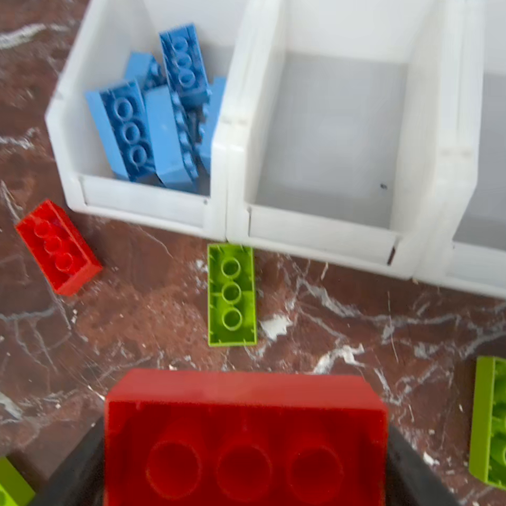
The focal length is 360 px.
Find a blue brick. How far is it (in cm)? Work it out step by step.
Pixel: (168, 122)
Opposite edges: (151, 143), (189, 136)
Size in the image = sqrt((189 - 151)^2 + (143 - 136)^2) = 39 px
Real size: about 2.6 cm
Distance = focal length * real size / size in the image = 360 * 2.6 / 39 = 24.0 cm
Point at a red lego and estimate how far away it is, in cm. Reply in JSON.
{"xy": [246, 458], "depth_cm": 7.9}
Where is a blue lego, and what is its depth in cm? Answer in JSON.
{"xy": [179, 43], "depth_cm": 29.9}
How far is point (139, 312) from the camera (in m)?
0.267
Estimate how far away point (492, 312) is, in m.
0.239
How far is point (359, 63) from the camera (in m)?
0.296
